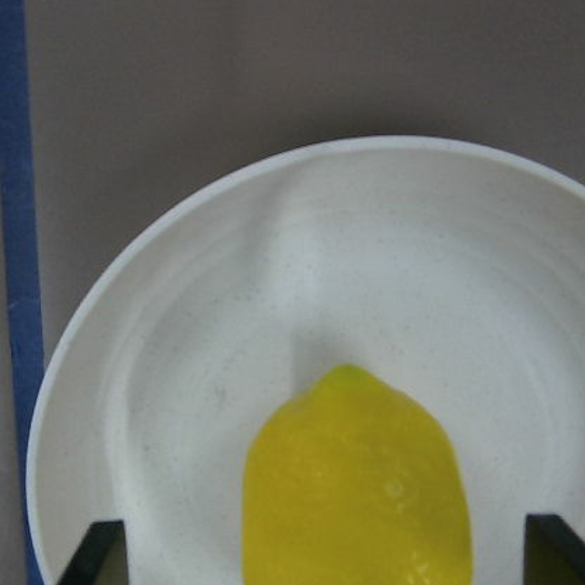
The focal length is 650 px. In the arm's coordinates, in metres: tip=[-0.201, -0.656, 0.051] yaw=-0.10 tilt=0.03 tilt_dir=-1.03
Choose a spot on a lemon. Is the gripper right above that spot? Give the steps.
Lemon: pixel (356, 518)
Where the gripper would land: (321, 532)
Gap right in the picture ~ 0.007 m
Gap up in the picture ~ 0.009 m
Picture right, in the arm's axes = (cos(yaw), sin(yaw)) = (cos(-0.10), sin(-0.10)) = (0.995, -0.100)
Picture up, in the arm's axes = (-sin(yaw), cos(yaw)) = (0.100, 0.995)
Move = gap right * picture right + gap up * picture up = 0.007 * (0.995, -0.100) + 0.009 * (0.100, 0.995) = (0.008, 0.008) m
Target = tip + move = (-0.201, -0.656) + (0.008, 0.008) = (-0.193, -0.648) m
Distance to move = sqrt(0.008**2 + 0.008**2) = 0.011 m
Lined up (within 0.02 m)? 0.011 < 0.02, so yes
